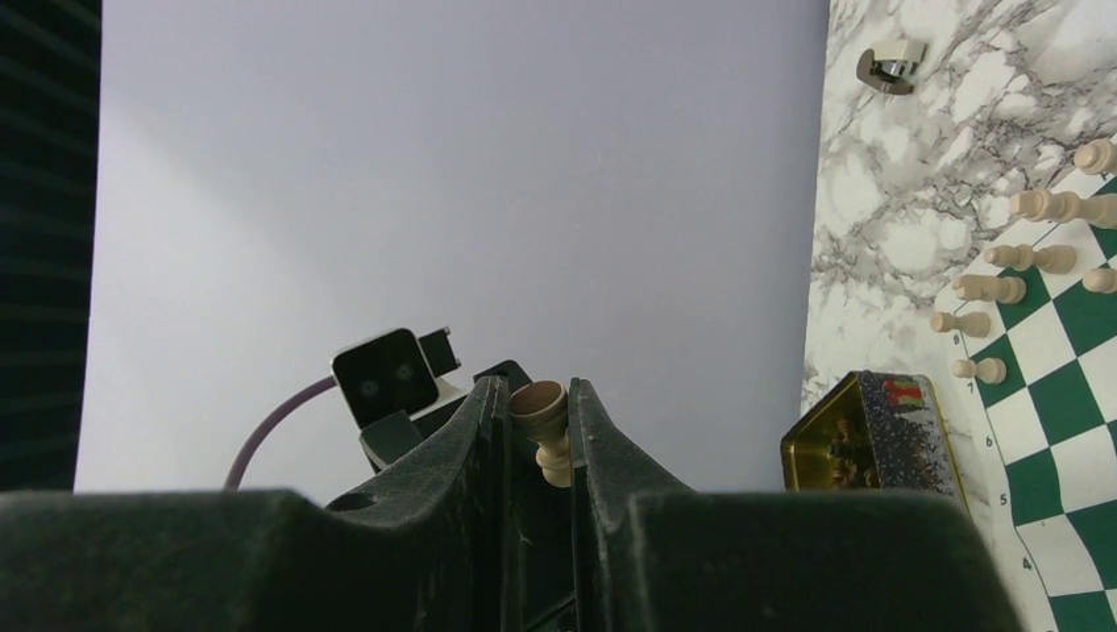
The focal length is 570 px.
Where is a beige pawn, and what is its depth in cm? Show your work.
Position in the image: (971, 323)
Edges: (930, 325), (989, 325)
Span in the image = 989 − 930 = 59 px
Physical span ≈ 3.7 cm
Distance = focal length × physical span ÷ span in the image = 570 × 3.7 ÷ 59 = 35.7 cm
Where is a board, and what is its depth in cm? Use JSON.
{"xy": [1041, 415], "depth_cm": 32.5}
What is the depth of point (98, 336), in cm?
74.7
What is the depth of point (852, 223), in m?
0.568
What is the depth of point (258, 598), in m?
0.031
